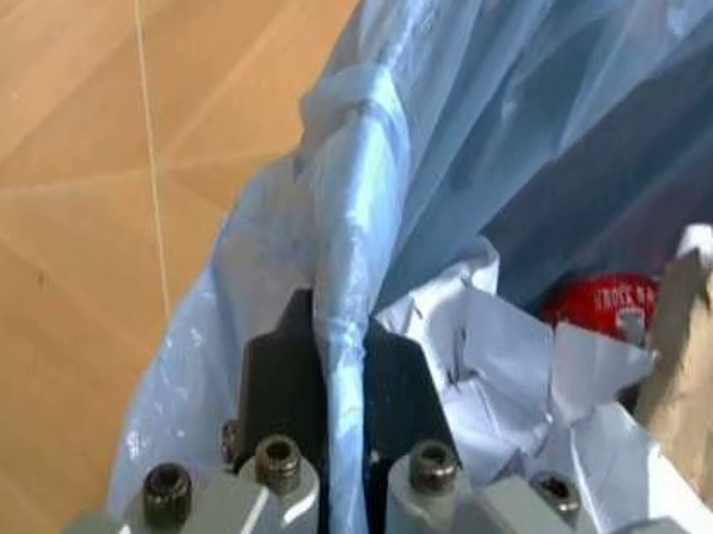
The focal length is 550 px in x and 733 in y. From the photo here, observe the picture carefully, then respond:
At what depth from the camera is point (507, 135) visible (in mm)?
190

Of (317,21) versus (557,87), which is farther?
(317,21)

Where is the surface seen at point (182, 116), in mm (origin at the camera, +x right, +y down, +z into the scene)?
(-209, -136, 655)

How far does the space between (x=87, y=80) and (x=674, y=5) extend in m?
0.647

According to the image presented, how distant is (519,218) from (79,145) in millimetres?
545

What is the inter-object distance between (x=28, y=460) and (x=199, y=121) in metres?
0.349

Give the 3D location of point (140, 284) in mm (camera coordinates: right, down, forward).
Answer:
(-220, 13, 541)

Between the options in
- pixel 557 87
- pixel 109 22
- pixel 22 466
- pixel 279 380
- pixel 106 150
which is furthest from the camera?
pixel 109 22

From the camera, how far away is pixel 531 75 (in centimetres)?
18.3

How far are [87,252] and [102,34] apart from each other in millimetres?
264

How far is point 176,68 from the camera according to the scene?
688mm

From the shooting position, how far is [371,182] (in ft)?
0.337

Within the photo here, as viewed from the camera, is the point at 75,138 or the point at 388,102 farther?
the point at 75,138

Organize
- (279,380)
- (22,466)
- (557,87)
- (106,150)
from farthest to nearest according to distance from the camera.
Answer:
(106,150)
(22,466)
(557,87)
(279,380)

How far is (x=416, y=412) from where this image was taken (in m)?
0.103

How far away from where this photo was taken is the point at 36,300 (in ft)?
1.675

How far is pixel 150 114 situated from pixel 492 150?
551mm

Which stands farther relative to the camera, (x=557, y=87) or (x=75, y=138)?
(x=75, y=138)

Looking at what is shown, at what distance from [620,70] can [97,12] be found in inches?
27.87

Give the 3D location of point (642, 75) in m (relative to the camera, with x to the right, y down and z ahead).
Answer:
(0.085, -0.043, 0.184)

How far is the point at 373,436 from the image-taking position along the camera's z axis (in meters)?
0.097

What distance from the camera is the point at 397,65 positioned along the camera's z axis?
0.115 metres

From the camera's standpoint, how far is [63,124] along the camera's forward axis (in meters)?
0.616
